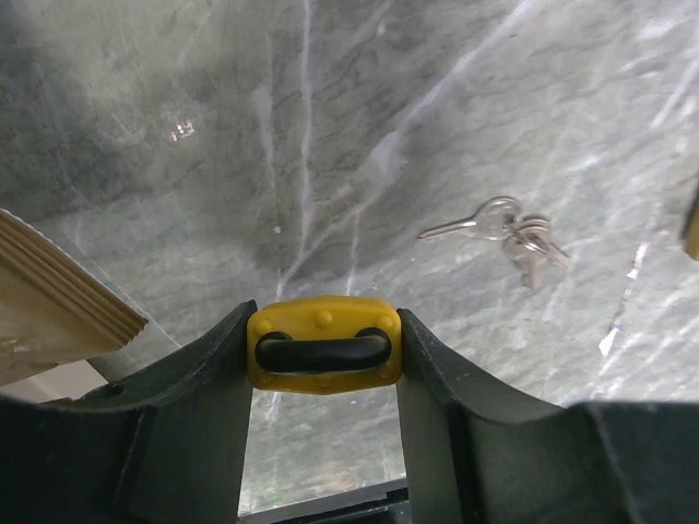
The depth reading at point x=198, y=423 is seventy-nine millimetres.
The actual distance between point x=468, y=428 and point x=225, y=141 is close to one hundred thirteen millimetres.
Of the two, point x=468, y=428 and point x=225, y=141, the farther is point x=225, y=141.
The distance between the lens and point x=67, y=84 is one hundred seventeen millimetres.
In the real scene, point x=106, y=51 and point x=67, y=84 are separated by fifteen millimetres, point to point.
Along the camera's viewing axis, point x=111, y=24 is one hundred ten millimetres out.
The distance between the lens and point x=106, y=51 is one hundred thirteen millimetres.
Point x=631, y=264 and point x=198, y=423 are two hundred five millimetres apart.
